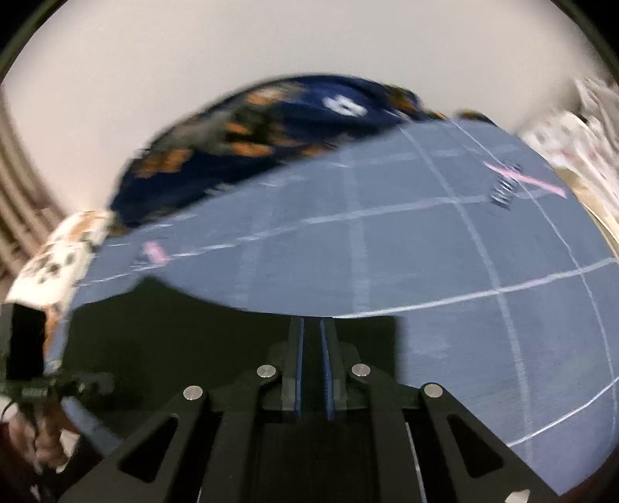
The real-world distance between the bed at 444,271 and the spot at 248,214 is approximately 276mm.
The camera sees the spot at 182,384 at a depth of 184mm.
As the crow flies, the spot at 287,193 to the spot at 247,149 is 127mm.
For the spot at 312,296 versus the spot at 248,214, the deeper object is the spot at 248,214.
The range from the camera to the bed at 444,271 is 189mm.
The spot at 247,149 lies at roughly 380mm from the camera.
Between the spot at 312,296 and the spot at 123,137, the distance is 759mm.
